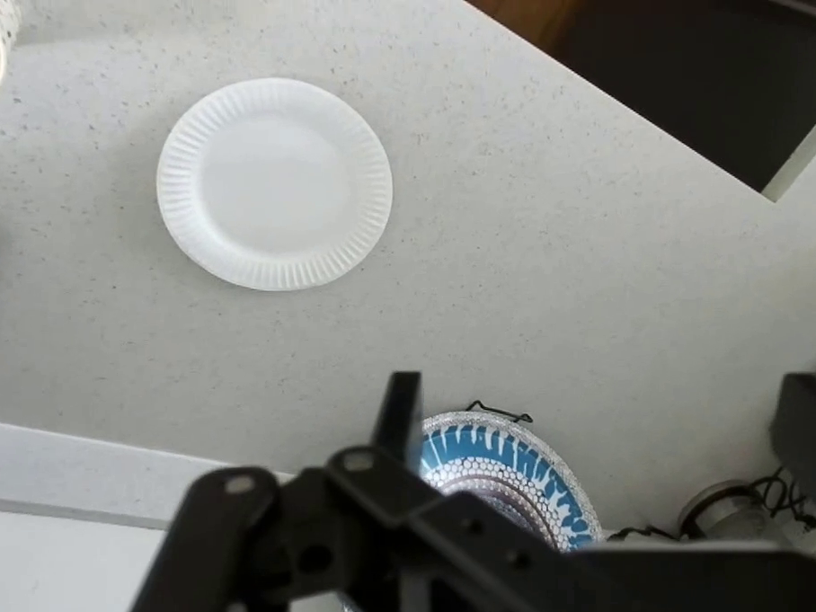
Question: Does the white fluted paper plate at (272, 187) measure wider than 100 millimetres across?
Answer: yes

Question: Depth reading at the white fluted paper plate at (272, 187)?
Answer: It's about 666 millimetres away.

